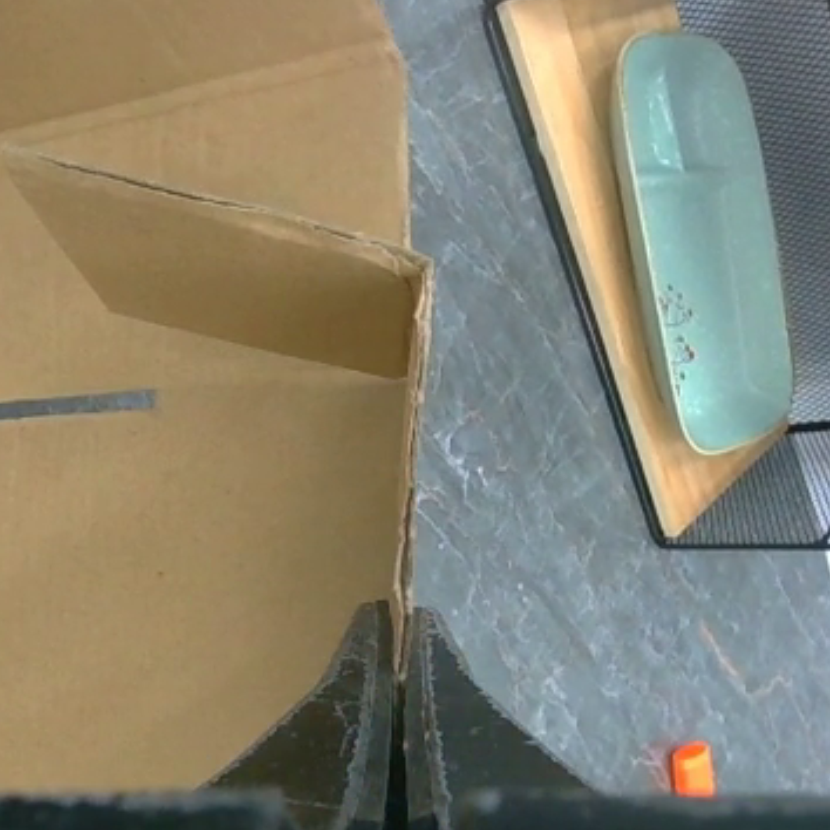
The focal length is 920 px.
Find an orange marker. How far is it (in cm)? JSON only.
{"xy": [690, 765], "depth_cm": 50.7}
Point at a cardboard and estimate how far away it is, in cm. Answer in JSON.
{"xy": [179, 144], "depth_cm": 18.7}
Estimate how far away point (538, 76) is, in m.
0.44
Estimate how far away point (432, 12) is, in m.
0.41
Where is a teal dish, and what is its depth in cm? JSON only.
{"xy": [690, 169], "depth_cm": 49.5}
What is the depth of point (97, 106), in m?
0.19
